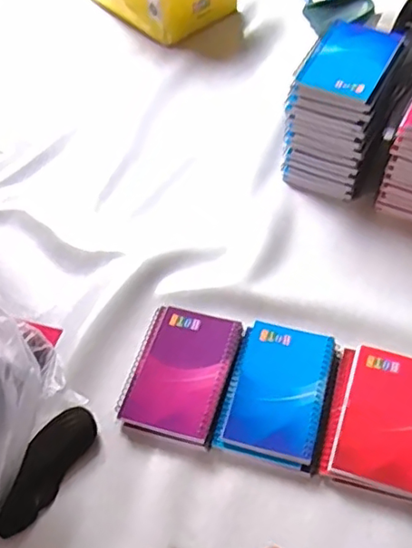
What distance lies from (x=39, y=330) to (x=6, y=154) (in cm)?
28.2

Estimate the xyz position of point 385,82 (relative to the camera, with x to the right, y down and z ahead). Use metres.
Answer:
(0.193, -0.205, 0.630)

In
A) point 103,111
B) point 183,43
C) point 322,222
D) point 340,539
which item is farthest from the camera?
point 183,43

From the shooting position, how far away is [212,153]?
743 mm

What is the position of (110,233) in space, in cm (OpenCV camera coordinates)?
(-11.2, -4.7, 67.4)

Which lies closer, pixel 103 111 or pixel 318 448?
pixel 318 448

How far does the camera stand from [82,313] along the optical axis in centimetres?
60.2

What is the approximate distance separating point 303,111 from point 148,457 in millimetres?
405

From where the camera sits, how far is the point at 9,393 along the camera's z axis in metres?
0.457

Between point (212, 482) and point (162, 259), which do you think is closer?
point (212, 482)

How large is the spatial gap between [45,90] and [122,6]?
18.1 cm

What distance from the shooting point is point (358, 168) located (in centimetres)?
66.1

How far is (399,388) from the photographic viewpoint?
0.528 metres

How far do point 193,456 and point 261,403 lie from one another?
0.079m

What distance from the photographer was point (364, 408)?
1.704ft

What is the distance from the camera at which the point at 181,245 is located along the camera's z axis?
25.87 inches

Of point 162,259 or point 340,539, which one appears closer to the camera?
point 340,539

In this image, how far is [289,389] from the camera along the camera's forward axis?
1.737 ft

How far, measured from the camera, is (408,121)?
0.598 m

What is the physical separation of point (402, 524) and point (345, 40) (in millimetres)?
521

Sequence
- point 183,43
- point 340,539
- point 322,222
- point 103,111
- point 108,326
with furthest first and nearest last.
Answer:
point 183,43 → point 103,111 → point 322,222 → point 108,326 → point 340,539

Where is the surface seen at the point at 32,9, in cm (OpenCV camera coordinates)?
(-27.9, -42.3, 95.3)

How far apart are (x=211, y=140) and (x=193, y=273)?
213 millimetres
